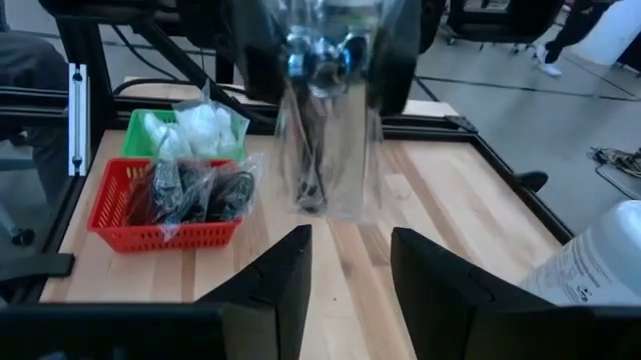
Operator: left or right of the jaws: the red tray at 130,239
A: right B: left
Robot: B
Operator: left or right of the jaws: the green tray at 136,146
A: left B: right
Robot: A
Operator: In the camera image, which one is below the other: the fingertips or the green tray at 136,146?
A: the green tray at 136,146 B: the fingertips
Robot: B
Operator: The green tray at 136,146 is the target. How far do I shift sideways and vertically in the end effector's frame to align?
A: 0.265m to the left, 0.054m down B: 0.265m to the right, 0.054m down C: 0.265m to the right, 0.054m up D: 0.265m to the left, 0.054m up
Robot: A
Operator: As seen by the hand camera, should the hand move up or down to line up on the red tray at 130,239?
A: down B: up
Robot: A
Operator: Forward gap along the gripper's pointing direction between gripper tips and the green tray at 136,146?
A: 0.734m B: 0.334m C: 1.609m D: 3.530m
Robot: B
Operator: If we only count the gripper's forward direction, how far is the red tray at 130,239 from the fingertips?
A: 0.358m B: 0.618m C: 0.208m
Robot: C
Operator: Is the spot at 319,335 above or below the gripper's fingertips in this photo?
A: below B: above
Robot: A
